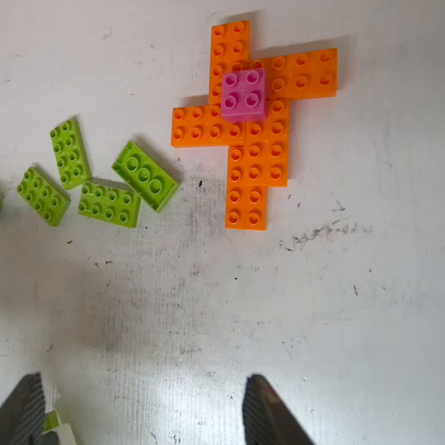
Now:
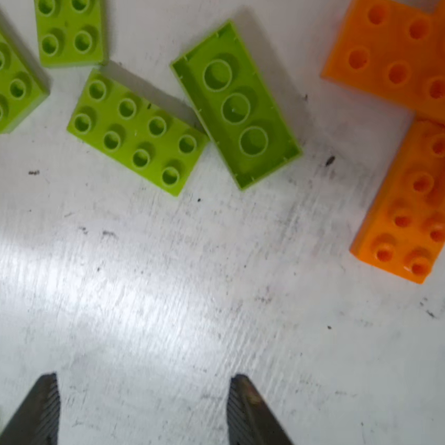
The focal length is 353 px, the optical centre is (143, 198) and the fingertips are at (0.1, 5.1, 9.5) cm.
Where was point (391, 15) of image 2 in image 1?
[183, 112]
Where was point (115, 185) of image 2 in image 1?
[106, 234]
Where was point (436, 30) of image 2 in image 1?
[204, 110]
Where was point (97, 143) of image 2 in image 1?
[89, 213]
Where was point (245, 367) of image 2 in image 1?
[198, 322]
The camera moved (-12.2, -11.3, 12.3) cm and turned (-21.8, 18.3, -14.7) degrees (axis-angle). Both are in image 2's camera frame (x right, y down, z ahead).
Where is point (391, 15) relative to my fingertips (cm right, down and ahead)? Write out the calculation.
Same point in image 1: (183, 112)
Lens distortion: small
Corrected for the turn = (183, 112) rotated by (21.8, -18.3, 14.7) degrees = (110, -53)
Disparity in x = 110 - 391 = -281 px
Pixels from centre = 110 - 143 = -33 px
Depth = (focal length * move right - pixels from centre * move ahead) / disparity = (353 * (-12.2) - (-33) * 12.3) / (-281) = (-4306.6 - (-405.9)) / (-281) = -3900.7 / (-281) = 13.9 cm
Right of the camera: about 9.8 cm
Down from the camera: about -6.7 cm
From the fingertips = (right, down, depth) - fingertips = (9.8, -6.7, 13.9) - (0.1, 5.1, 9.5) = (9.7, -11.8, 4.4) cm
Is that point where the fingertips would close? no
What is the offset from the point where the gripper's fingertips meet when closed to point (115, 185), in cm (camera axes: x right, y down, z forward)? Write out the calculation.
Same point in image 1: (106, 234)
Lens distortion: small
Corrected for the turn = (106, 234) rotated by (21.8, -18.3, 14.7) degrees = (-11, 66)
Disparity in x = -11 - 115 = -126 px
Pixels from centre = -11 - 143 = -154 px
Depth = (focal length * move right - pixels from centre * move ahead) / disparity = (353 * (-12.2) - (-154) * 12.3) / (-126) = (-4306.6 - (-1894.2)) / (-126) = -2412.4 / (-126) = 19.1 cm
Right of the camera = (x - centre x) * depth / focal length = (115 - 143) * 19.1 / 353 = -1.5 cm
Down from the camera = (y - centre y) * depth / focal length = (185 - 198) * 19.1 / 353 = -0.7 cm
From the fingertips = (right, down, depth) - fingertips = (-1.5, -0.7, 19.1) - (0.1, 5.1, 9.5) = (-1.6, -5.8, 9.6) cm
Is that point where the fingertips would close? no
